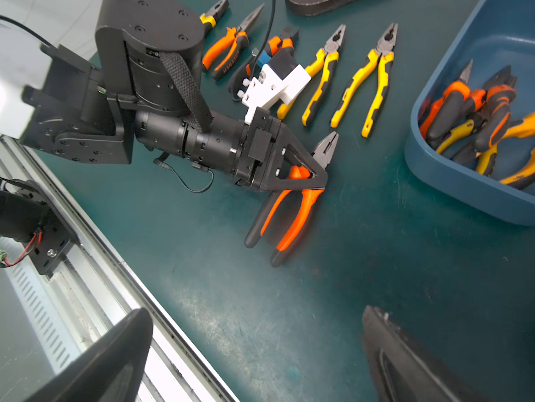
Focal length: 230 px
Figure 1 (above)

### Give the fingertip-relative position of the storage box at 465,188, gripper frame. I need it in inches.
Right by 7.8 inches, up by 0.1 inches and forward by 5.1 inches.

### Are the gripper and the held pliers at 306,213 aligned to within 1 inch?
Nope.

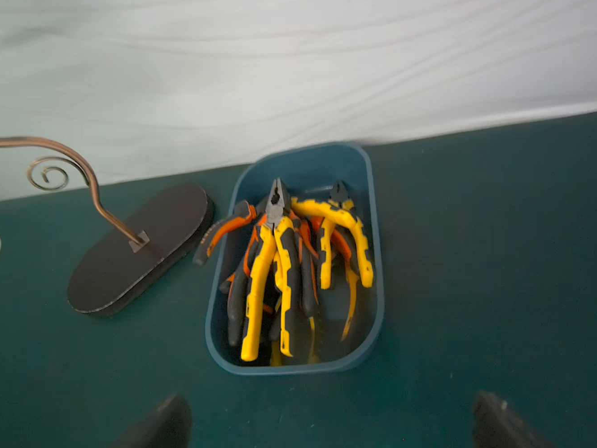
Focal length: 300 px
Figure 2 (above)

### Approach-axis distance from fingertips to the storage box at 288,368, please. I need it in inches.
4.6 inches.

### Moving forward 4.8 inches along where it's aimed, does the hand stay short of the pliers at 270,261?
Yep.

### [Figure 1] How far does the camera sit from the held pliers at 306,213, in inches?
10.3 inches.

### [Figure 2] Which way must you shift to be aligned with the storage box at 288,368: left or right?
Left.

